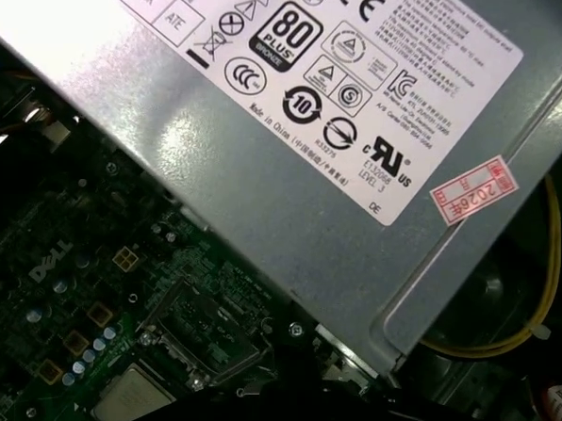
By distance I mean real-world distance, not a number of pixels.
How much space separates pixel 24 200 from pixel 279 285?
7.65 inches

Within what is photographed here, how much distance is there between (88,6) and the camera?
0.065 m

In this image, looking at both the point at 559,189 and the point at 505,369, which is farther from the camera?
the point at 505,369

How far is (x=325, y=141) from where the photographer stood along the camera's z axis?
0.213ft

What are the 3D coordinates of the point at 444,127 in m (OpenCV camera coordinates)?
(0.029, -0.015, 0.067)

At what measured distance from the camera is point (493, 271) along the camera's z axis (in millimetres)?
223

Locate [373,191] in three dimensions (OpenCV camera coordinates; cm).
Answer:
(1.6, -0.3, 6.5)

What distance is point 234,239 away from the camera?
0.204ft

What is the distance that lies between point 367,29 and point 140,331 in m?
0.181

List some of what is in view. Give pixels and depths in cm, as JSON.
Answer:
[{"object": "cpu", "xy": [133, 397], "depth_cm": 18.5}]

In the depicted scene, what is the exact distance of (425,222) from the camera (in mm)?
65

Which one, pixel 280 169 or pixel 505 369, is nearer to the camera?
pixel 280 169

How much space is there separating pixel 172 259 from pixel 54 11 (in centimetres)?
15.0

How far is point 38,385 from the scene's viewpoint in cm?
18.7

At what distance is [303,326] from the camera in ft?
0.657

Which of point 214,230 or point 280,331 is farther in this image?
point 280,331

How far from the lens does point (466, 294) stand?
22.0 cm

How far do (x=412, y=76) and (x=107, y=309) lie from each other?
180 mm
